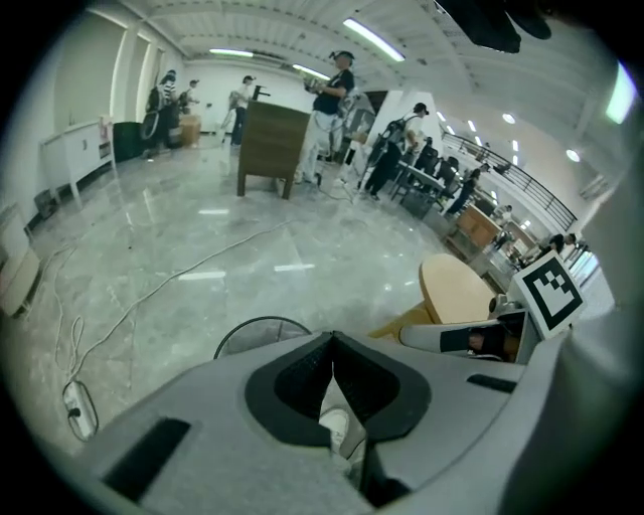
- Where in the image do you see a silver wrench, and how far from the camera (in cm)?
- There isn't a silver wrench in this view.
- distance from camera to the brown cabinet at <273, 146> (cm)? Reply in plain English.
- The depth of the brown cabinet at <273, 146> is 95 centimeters.
- Can you tell how much farther the camera is from the spot at <348, 211> than from the spot at <206, 201> (cm)? Reply in plain English.
- How much farther the spot at <348, 211> is than the spot at <206, 201> from the camera: 65 centimeters.
